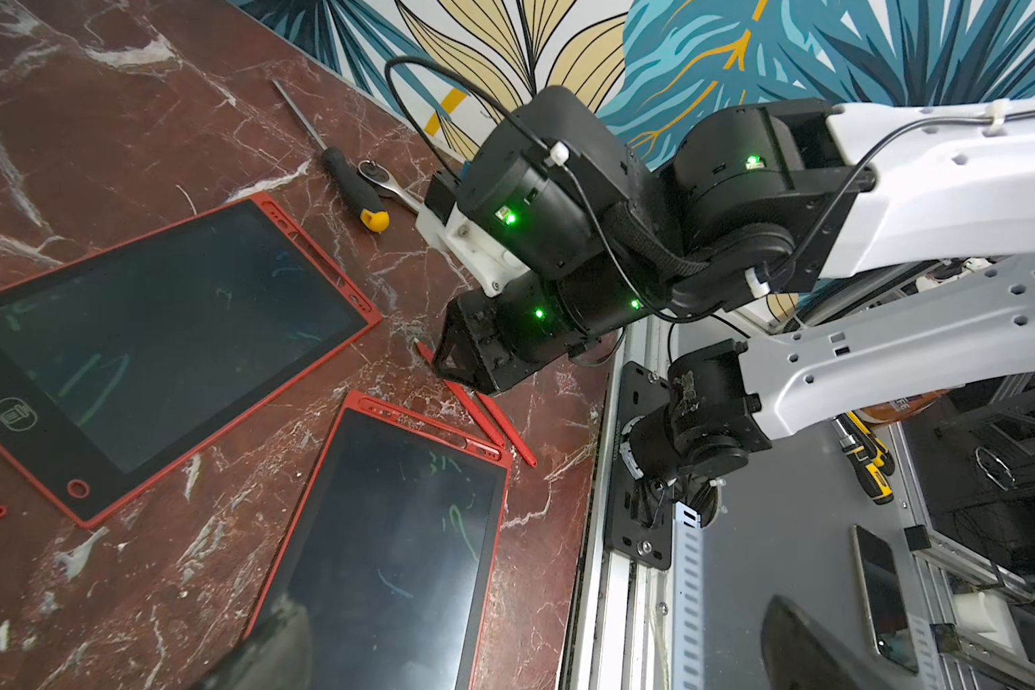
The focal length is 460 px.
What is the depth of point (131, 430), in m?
0.276
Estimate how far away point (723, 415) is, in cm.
34.9
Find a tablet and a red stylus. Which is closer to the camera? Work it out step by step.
Tablet: pixel (104, 364), depth: about 28.4 cm
Red stylus: pixel (425, 352), depth: about 40.3 cm
Comparison: 28.4 < 40.3
Closer: tablet
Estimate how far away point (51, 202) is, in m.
0.311
